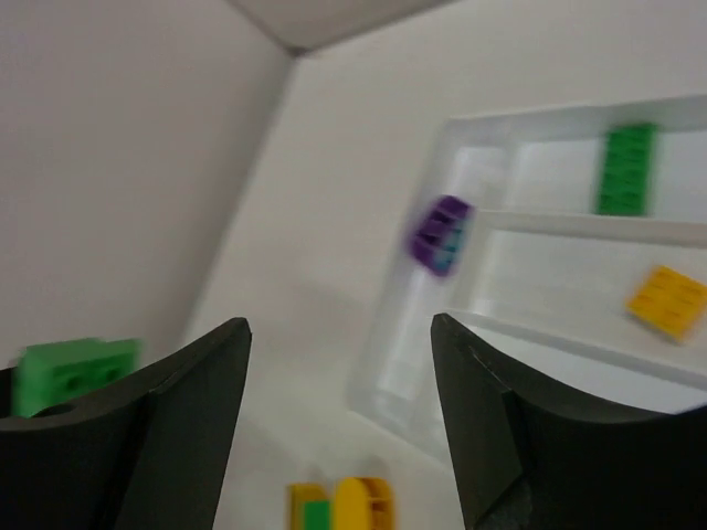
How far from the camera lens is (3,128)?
21.81 inches

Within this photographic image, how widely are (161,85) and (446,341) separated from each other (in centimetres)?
70.9

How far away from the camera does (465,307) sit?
34.0 centimetres

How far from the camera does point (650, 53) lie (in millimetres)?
318

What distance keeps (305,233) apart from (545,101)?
0.31 metres

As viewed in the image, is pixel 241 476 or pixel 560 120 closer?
pixel 560 120

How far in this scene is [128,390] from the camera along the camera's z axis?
0.277ft

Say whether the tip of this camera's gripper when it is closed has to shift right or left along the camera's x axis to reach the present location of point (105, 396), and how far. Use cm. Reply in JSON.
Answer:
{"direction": "left", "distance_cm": 4.2}

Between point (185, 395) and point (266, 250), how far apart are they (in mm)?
522

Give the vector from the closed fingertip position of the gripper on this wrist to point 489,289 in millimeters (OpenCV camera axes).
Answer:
(110, -2, 193)

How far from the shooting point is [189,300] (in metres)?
0.76

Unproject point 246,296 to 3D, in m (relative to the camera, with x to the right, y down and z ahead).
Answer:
(-0.150, 0.039, 0.602)

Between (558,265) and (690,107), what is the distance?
12.2 cm

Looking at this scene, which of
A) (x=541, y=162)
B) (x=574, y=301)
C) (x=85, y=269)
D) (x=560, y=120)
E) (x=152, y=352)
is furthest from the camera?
(x=152, y=352)

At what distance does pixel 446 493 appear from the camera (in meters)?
0.32

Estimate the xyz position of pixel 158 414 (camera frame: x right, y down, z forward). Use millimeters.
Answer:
(-37, 27, 80)

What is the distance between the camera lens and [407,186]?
0.45 m

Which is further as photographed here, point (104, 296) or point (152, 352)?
point (152, 352)

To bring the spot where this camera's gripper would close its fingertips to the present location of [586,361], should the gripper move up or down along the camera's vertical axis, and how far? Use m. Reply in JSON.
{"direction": "down", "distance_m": 0.041}

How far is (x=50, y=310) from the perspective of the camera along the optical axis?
0.62 metres

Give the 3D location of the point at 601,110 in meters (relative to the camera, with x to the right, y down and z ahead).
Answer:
(0.167, -0.107, 0.293)

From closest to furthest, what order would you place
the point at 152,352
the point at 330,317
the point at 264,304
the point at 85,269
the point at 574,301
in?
1. the point at 574,301
2. the point at 330,317
3. the point at 264,304
4. the point at 85,269
5. the point at 152,352

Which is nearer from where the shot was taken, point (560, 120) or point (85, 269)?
point (560, 120)

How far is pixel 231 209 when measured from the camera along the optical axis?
0.78m

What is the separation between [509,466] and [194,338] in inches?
25.94

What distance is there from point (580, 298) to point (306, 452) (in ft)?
0.95

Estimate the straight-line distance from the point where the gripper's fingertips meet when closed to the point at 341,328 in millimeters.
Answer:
304
